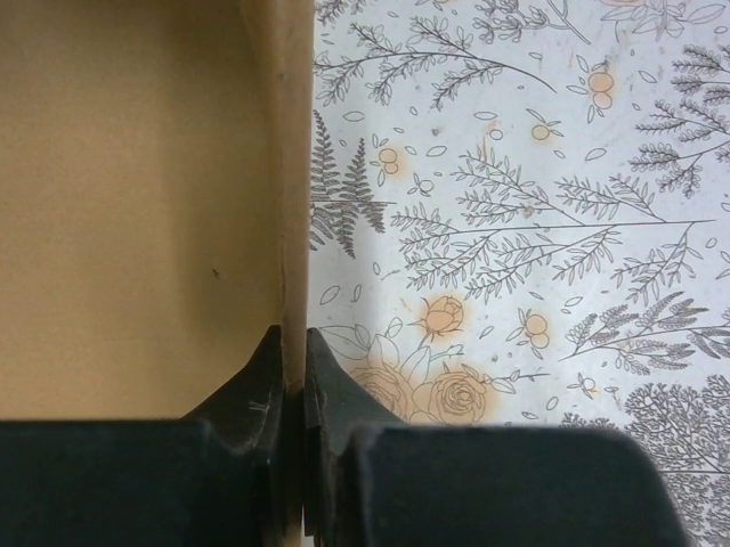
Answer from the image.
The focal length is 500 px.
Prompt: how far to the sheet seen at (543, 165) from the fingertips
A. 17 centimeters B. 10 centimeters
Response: A.

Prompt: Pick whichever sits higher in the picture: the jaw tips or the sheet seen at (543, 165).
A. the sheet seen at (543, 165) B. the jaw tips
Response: A.

